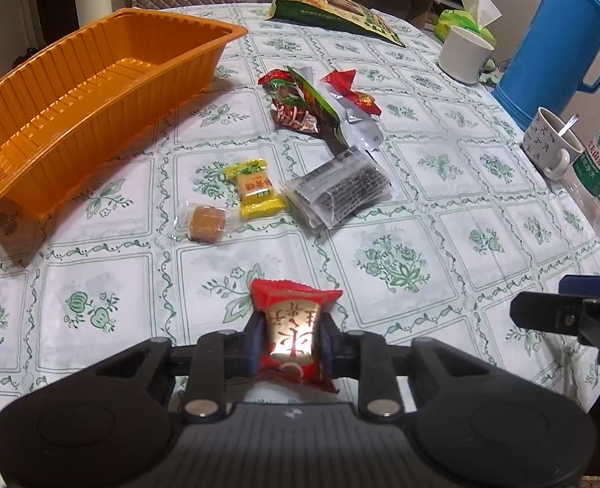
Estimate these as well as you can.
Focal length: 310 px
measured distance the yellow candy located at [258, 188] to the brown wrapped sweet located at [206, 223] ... 4.5 cm
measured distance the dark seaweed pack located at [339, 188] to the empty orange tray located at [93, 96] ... 29.0 cm
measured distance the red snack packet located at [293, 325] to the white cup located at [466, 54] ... 49.7 cm
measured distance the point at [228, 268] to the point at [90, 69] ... 32.5 cm
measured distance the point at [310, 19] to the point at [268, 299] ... 49.2 cm
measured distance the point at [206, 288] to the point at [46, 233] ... 13.7 cm
